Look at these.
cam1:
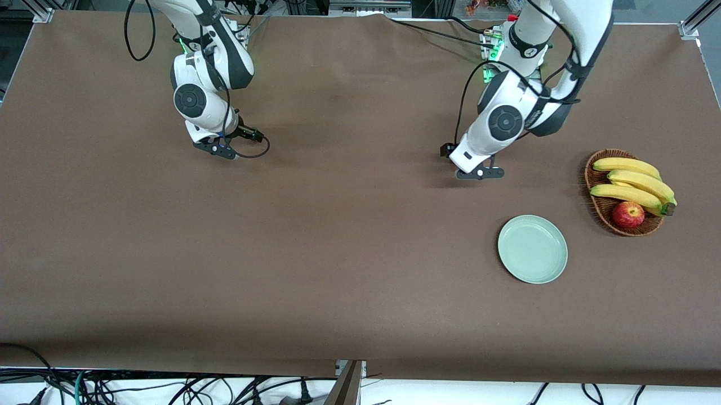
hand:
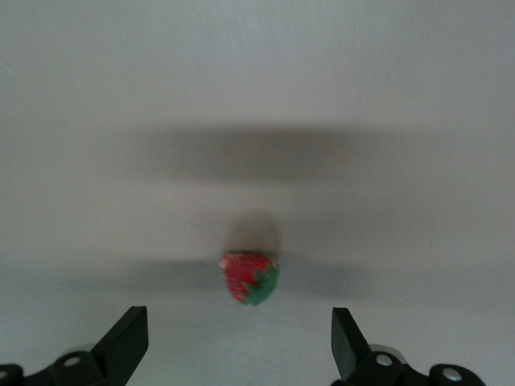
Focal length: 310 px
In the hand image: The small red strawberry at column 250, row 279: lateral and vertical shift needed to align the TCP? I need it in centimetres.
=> Right: 0.5 cm; up: 1.6 cm.
